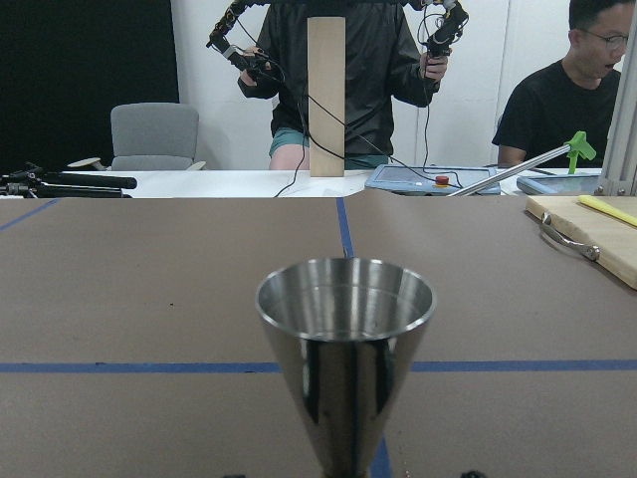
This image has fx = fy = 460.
Taking depth into account, the jigger at (x=346, y=349) and the point at (x=194, y=31) are 250 cm apart.
Comparing how far the point at (x=165, y=55) and the jigger at (x=346, y=349) are from the camera, the nearer is the jigger at (x=346, y=349).
Measured in 3D, the distance from the point at (x=240, y=347) to the point at (x=145, y=258) is 20 cm.
The real-world distance between the point at (x=86, y=319) and the point at (x=165, y=55) is approximately 218 cm.
